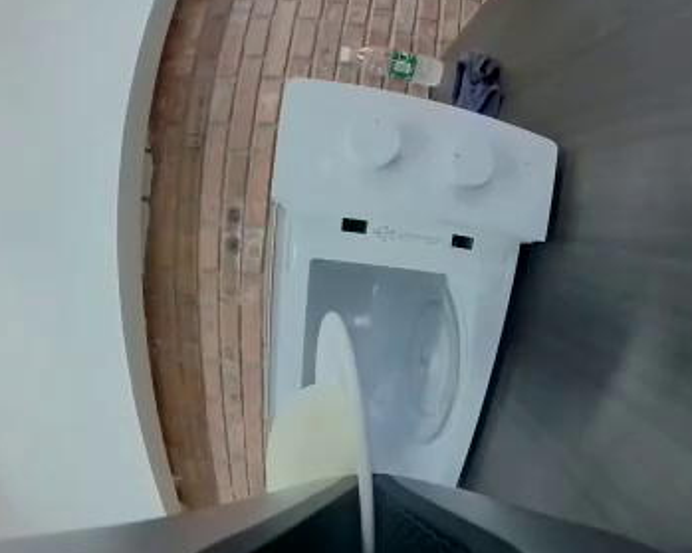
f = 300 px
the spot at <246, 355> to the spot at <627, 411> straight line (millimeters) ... 809
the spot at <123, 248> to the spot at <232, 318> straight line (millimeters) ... 315
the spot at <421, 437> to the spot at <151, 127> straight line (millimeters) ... 917
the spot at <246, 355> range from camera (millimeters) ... 787
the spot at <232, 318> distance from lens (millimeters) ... 771
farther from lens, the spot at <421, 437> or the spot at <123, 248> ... spot at <123, 248>
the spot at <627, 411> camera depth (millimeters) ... 141
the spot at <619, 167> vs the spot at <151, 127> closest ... spot at <619, 167>
